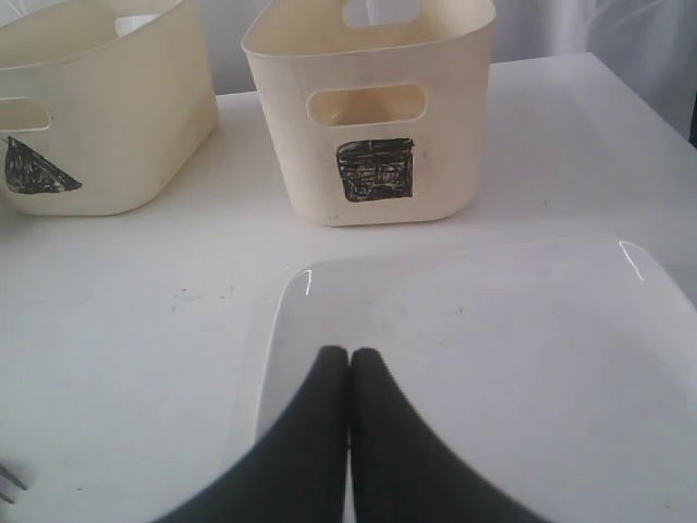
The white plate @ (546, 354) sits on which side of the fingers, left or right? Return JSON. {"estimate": "right"}
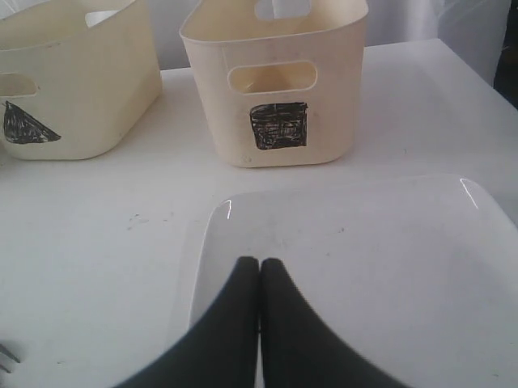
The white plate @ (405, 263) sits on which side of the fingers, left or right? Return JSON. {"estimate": "right"}
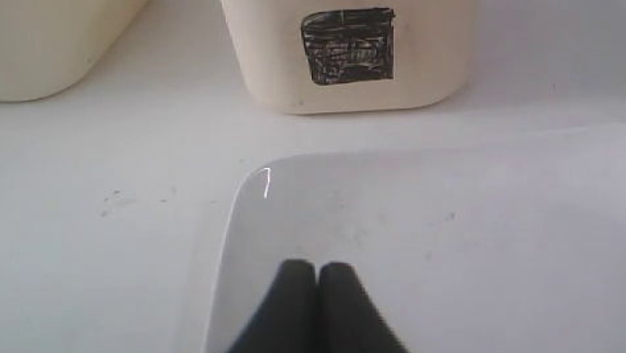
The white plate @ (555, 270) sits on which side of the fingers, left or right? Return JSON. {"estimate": "right"}
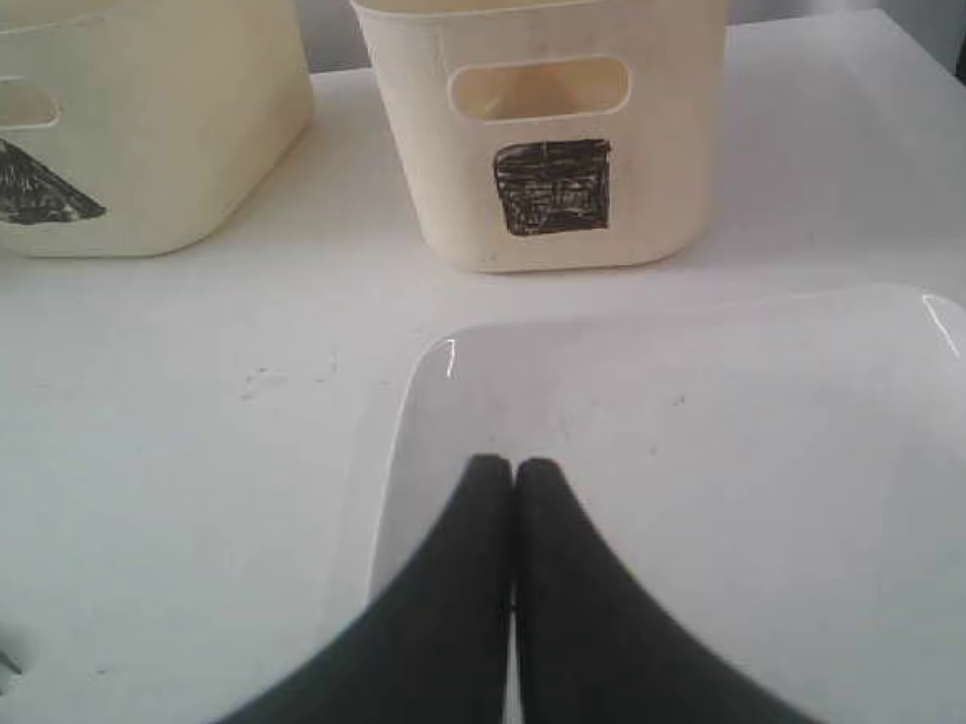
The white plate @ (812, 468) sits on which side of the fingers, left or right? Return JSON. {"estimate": "right"}
